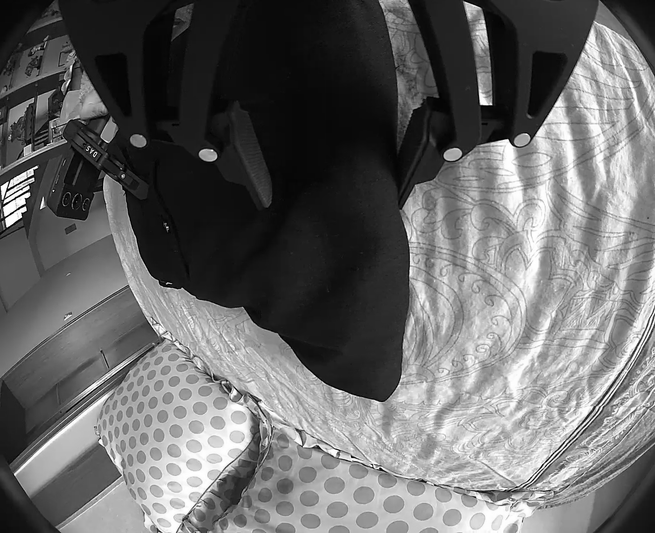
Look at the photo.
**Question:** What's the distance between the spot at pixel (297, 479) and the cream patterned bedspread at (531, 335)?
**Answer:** 35.9 cm

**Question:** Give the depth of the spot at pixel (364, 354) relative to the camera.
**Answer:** 13.7 cm

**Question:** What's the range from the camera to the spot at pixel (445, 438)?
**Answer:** 17.3 cm

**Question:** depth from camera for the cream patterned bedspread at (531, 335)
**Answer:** 10.5 cm

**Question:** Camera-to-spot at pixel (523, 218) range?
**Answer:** 8.8 cm

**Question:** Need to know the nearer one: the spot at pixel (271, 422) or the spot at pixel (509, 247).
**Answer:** The spot at pixel (509, 247)

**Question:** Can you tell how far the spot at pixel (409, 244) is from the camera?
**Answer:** 12.8 cm

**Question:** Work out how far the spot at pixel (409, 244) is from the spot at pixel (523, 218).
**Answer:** 6.2 cm

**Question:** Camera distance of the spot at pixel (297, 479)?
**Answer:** 26.9 cm

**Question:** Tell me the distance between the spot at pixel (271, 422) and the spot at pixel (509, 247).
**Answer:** 37.8 cm

